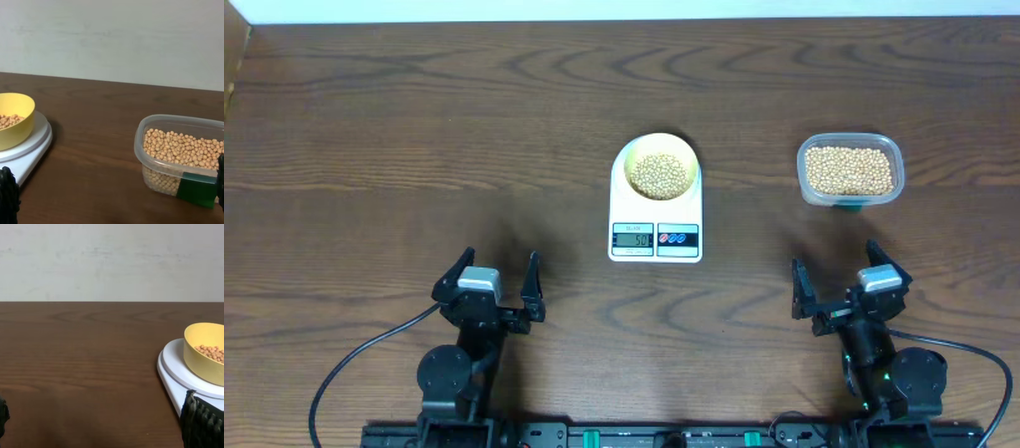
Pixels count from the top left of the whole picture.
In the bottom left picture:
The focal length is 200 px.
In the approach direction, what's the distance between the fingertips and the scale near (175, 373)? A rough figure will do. ~7 inches.
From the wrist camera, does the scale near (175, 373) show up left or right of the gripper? Right.
